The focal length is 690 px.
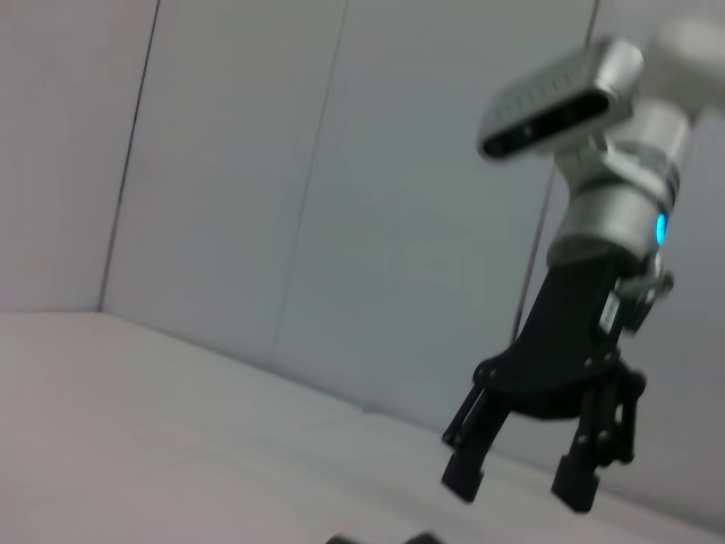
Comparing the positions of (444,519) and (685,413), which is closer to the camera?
(444,519)

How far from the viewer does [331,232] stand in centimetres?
101.7

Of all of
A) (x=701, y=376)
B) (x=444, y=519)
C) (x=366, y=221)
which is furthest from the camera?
(x=366, y=221)

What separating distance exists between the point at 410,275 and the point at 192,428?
36.7 cm

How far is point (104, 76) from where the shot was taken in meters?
1.105

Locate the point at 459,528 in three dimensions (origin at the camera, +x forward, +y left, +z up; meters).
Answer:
(0.646, -0.097, -0.235)

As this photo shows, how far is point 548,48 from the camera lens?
0.887 metres

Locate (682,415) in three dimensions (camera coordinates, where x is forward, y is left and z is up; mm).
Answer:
(816, -383, -163)

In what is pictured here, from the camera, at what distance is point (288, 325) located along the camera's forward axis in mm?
1053

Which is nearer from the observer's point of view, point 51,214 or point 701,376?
point 701,376

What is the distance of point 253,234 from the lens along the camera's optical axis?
42.48 inches

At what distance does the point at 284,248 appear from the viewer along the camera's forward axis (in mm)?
1053

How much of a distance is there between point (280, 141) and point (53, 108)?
0.341m

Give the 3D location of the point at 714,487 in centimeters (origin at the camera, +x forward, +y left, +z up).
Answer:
(80.4, -41.5, -24.5)

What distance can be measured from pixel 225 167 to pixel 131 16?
0.288m

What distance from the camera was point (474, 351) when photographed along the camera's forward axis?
91.9cm

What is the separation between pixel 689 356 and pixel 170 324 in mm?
775

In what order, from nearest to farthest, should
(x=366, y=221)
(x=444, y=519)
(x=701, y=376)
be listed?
(x=444, y=519), (x=701, y=376), (x=366, y=221)

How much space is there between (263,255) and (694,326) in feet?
1.982

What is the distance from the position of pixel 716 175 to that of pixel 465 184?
0.295 metres

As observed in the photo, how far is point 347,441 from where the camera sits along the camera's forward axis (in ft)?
2.724

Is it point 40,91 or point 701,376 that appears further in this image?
point 40,91

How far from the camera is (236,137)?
3.580 ft
